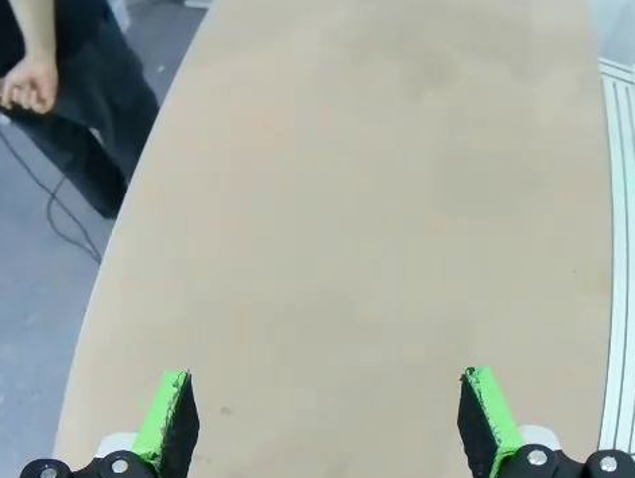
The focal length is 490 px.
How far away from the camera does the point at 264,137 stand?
60.7 centimetres

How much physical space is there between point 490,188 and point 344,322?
25.2 cm

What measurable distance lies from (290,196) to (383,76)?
0.753ft

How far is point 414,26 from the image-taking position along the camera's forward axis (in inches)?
27.47

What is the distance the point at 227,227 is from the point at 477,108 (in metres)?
0.373

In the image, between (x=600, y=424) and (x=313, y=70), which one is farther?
(x=313, y=70)

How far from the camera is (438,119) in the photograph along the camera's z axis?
0.624 metres

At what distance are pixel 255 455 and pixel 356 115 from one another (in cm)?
42.8

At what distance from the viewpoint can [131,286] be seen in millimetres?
525

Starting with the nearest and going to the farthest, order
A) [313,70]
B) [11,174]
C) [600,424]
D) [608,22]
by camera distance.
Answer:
[600,424], [313,70], [608,22], [11,174]

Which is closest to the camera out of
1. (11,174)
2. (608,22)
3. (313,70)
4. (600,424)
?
(600,424)

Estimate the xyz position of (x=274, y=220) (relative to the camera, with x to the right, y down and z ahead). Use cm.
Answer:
(-5.0, -2.1, 56.0)

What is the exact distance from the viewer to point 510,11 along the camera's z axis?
2.391 feet

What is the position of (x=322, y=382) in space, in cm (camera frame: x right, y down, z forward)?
(0.5, 14.8, 48.8)

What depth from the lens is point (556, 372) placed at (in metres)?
0.494

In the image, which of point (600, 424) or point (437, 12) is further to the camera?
point (437, 12)

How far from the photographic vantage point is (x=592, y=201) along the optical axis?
0.584m

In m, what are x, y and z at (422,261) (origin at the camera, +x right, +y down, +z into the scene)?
(0.119, 0.025, 0.544)

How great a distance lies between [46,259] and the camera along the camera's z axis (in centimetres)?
149.1

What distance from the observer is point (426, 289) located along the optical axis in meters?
0.531

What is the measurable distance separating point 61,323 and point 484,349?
1.361 meters

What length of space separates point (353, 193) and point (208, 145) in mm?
194
